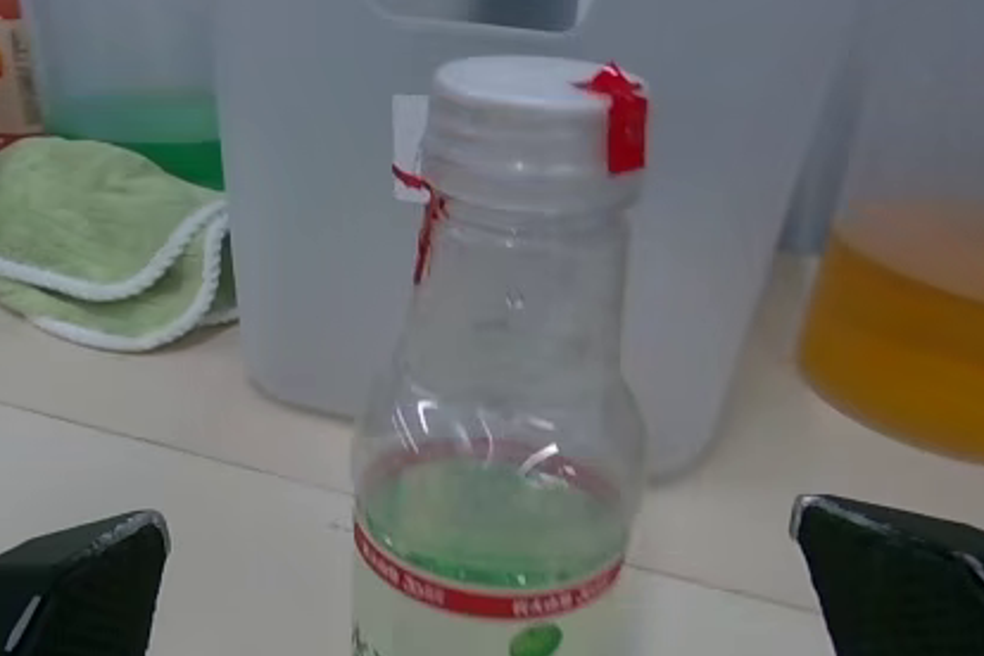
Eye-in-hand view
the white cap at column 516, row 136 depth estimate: 0.152 m
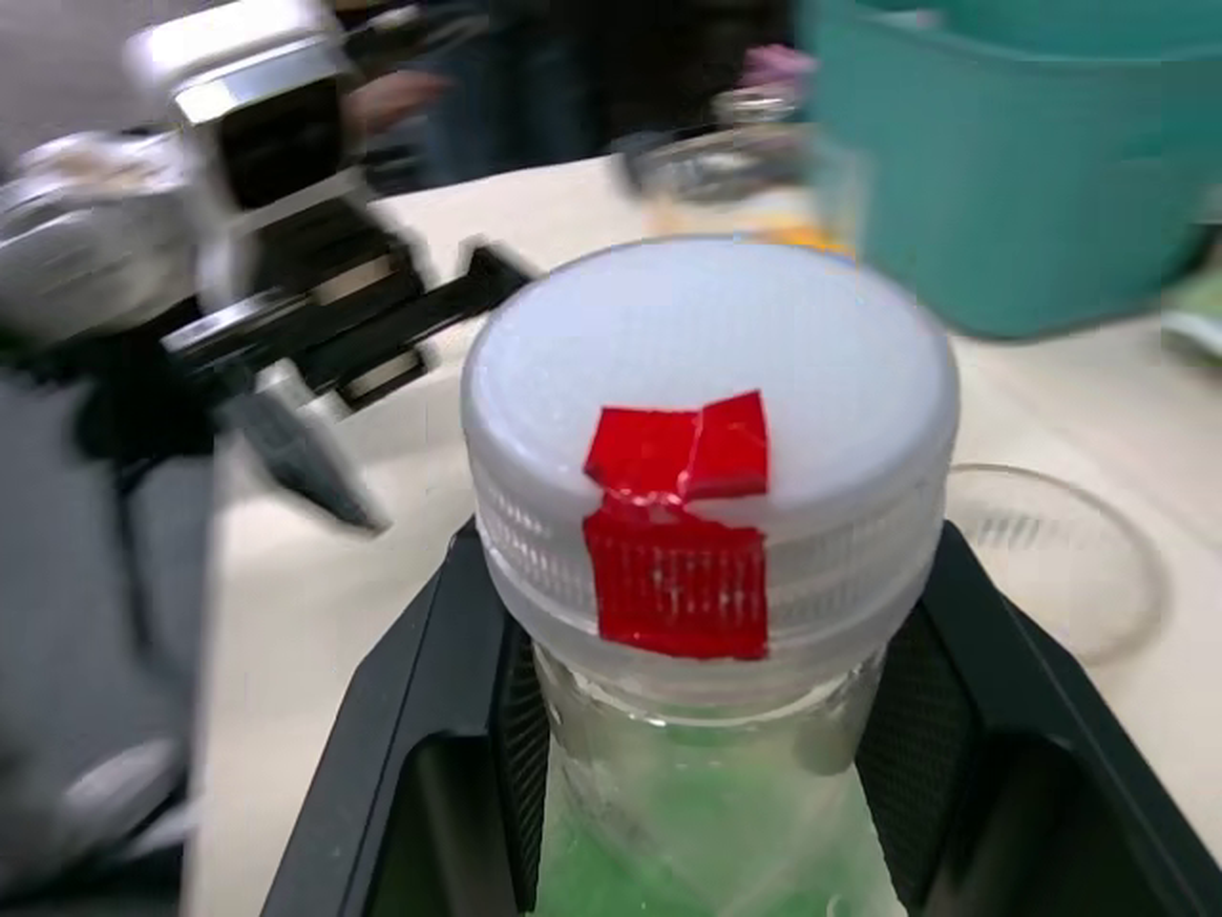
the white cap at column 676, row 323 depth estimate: 0.063 m
